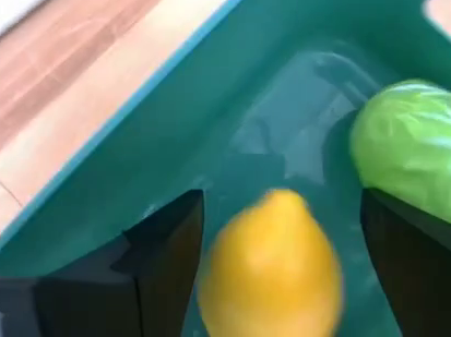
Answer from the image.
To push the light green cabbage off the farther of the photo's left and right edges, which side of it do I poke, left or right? right
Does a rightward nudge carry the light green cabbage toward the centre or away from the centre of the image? away from the centre
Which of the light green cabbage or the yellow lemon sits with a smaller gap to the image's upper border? the light green cabbage
